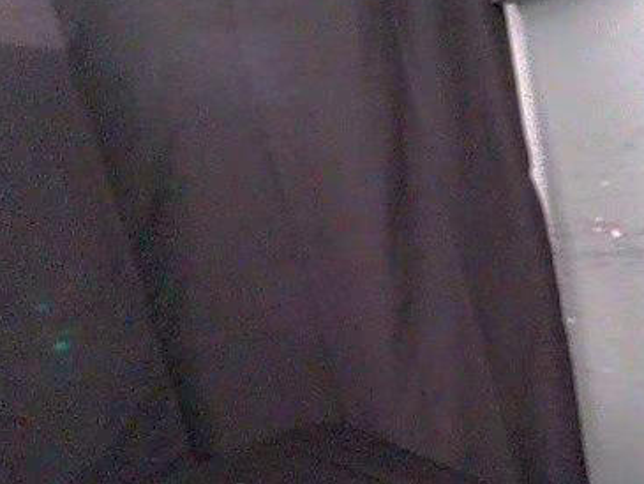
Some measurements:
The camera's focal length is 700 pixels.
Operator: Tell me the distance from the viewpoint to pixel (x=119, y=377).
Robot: That's 0.786 meters.
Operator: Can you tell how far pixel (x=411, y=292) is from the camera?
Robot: Maybe 0.875 meters.
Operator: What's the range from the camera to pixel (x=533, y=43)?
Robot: Roughly 0.837 meters.
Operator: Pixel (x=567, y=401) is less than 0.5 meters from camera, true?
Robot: nope
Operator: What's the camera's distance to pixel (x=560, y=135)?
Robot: It's 0.829 meters away.
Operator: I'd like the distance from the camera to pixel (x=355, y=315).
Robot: 0.873 meters.
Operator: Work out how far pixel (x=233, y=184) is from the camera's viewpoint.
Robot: Depth: 0.820 meters.
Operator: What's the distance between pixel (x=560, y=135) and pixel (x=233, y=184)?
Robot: About 0.395 meters, straight-line.
